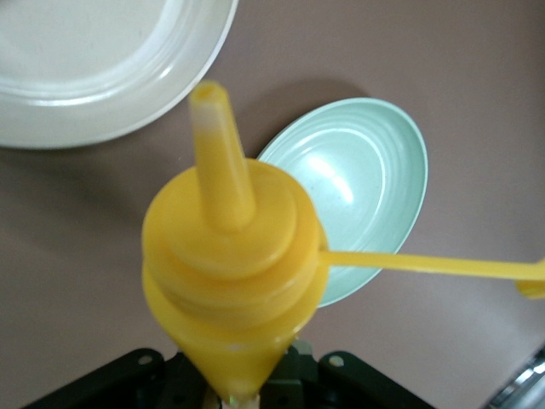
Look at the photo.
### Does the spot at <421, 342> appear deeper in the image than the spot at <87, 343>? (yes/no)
yes

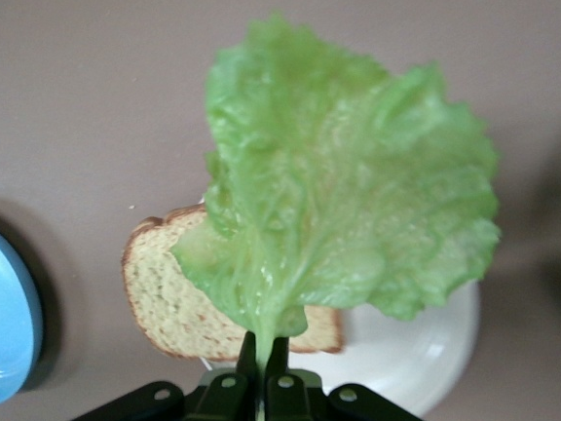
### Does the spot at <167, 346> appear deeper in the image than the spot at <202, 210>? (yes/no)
yes

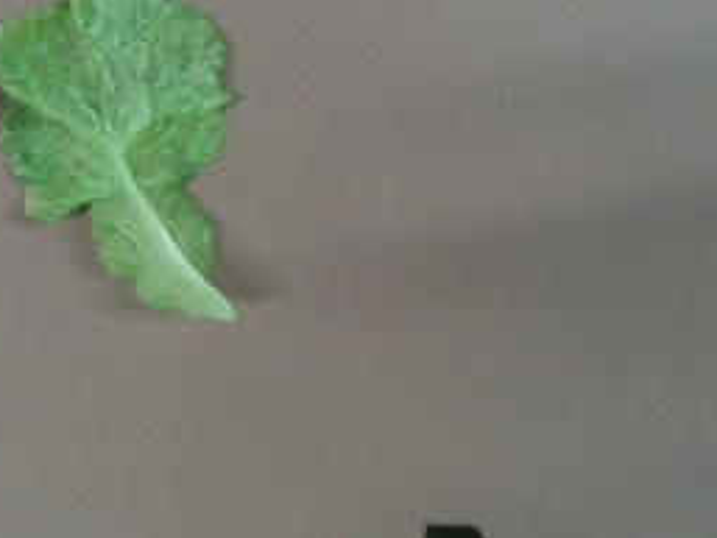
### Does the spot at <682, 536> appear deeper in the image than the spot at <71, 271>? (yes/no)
yes

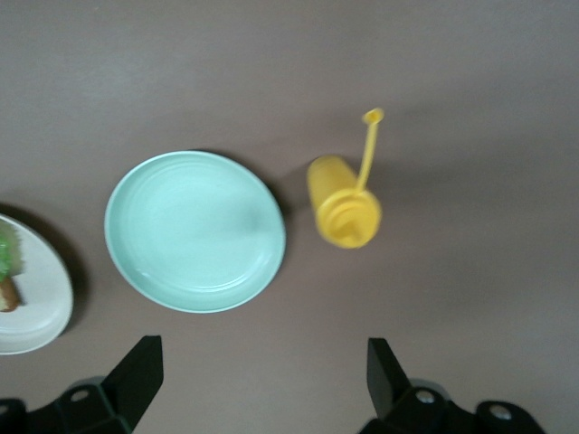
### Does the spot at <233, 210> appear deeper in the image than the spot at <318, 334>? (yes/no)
no

